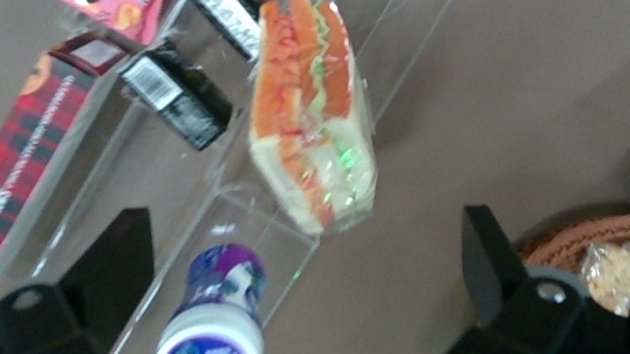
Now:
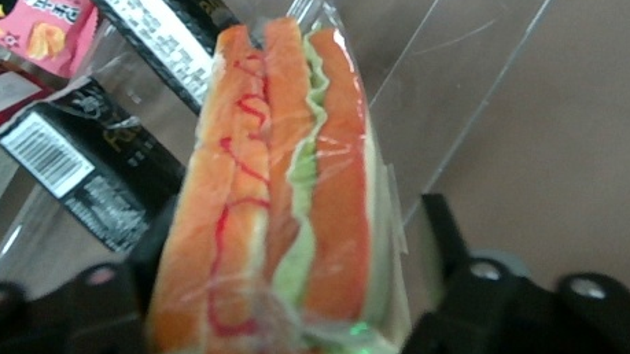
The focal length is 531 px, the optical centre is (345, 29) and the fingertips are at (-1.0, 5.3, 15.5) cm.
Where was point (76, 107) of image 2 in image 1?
[166, 55]
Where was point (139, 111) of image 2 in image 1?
[195, 62]
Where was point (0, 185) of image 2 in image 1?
[91, 119]
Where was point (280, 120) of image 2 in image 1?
[303, 48]
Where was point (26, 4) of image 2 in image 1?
out of view
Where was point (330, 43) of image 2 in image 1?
[328, 9]
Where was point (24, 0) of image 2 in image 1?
out of view
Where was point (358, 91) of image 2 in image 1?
[346, 34]
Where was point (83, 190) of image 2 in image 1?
[174, 105]
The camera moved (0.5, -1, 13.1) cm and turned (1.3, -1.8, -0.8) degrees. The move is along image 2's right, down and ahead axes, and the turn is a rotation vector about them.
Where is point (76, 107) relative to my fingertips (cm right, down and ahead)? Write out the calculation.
Same point in image 1: (166, 55)
Lens distortion: small
Corrected for the turn = (166, 55) rotated by (-1.3, 1.8, 0.8) degrees = (184, 64)
Parallax in x = 184 − 76 = 108 px
Pixels from centre = 184 − 345 = -161 px
Depth = (focal length × move right − pixels from centre × move ahead) / parallax = (531 × 0.5 − (-161) × 13.1) / 108 = (265.5 − (-2109.1)) / 108 = 2374.6 / 108 = 22.0 cm
Right of the camera = (x − centre x) × depth / focal length = (76 − 345) × 22.0 / 531 = -11.1 cm
Down from the camera = (y − centre y) × depth / focal length = (107 − 29) × 22.0 / 531 = 3.2 cm
Offset = (right, down, depth) − fingertips = (-11.1, 3.2, 22.0) − (-1.0, 5.3, 15.5) = (-10.1, -2.1, 6.5) cm
Would the fingertips close on that exact spot? no
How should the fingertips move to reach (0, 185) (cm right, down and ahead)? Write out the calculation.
Same point in image 1: (91, 119)
Lens distortion: small
Corrected for the turn = (91, 119) rotated by (-1.3, 1.8, 0.8) degrees = (109, 127)
Parallax in x = 109 − 0 = 109 px
Pixels from centre = 109 − 345 = -236 px
Depth = (focal length × move right − pixels from centre × move ahead) / parallax = (531 × 0.5 − (-236) × 13.1) / 109 = (265.5 − (-3091.6)) / 109 = 3357.1 / 109 = 30.8 cm
Right of the camera ≈ -20.2 cm
Down from the camera ≈ 9.2 cm
Offset = (right, down, depth) − fingertips = (-20.2, 9.2, 30.8) − (-1.0, 5.3, 15.5) = (-19.2, 3.9, 15.3) cm
Would the fingertips close on that exact spot? no
